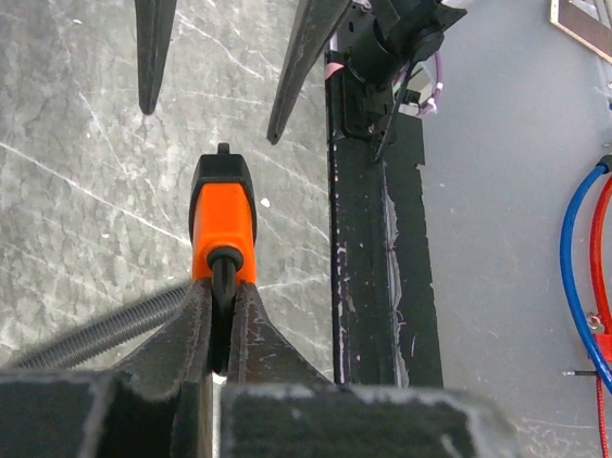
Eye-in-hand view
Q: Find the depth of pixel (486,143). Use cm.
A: It's 65.2 cm away.
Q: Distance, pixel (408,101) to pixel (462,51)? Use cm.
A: Approximately 15.7 cm.
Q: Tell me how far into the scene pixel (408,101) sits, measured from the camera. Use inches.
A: The depth is 23.9 in.
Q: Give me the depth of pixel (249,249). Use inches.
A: Depth: 5.5 in.
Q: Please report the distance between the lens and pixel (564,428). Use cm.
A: Looks like 55.5 cm.
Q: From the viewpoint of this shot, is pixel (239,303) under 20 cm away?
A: Yes.
